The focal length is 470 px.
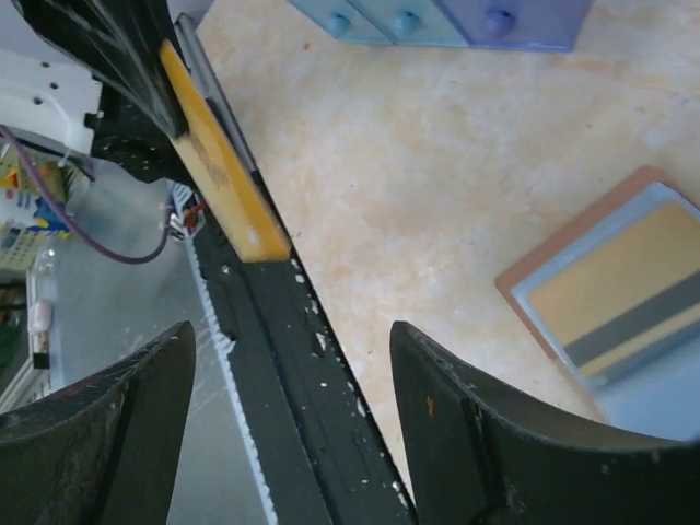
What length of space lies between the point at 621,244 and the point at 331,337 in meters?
0.215

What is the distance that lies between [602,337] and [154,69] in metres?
0.249

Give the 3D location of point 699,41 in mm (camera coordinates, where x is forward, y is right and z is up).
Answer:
(273, 188, 120)

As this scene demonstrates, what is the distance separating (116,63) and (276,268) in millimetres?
274

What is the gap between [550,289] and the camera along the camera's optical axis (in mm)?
279

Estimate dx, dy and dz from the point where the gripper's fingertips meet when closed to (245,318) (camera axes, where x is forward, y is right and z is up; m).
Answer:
(0.300, -0.083, -0.033)

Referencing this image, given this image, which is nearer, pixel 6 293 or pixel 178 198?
pixel 178 198

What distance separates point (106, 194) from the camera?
0.722m

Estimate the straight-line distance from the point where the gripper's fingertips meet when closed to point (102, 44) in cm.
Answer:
13.9

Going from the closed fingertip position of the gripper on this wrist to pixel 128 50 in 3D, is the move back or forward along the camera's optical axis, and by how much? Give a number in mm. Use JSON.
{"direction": "forward", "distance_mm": 18}

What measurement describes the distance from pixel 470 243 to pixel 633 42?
149mm

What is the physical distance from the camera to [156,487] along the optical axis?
102 millimetres

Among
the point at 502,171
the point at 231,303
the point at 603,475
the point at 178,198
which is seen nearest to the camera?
the point at 603,475

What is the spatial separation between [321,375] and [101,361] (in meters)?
0.395

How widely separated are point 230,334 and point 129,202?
1.082 feet

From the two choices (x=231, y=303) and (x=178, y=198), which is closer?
(x=231, y=303)

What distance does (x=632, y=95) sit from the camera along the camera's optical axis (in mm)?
287

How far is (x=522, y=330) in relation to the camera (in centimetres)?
29.8

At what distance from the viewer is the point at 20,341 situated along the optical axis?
3221mm

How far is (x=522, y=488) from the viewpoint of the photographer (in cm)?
6.4

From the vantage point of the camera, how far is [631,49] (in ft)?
0.960

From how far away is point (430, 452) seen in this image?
0.106m

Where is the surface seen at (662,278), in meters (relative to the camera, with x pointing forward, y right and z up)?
(0.249, 0.155, -0.008)

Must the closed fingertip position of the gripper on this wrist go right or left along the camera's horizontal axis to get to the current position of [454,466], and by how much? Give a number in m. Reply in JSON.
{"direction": "right", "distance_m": 0.038}

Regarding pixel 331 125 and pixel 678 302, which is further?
pixel 331 125

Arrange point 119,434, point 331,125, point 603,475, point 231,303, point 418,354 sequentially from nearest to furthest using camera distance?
1. point 603,475
2. point 119,434
3. point 418,354
4. point 331,125
5. point 231,303

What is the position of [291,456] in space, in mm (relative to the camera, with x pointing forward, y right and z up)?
(381, -48, -158)
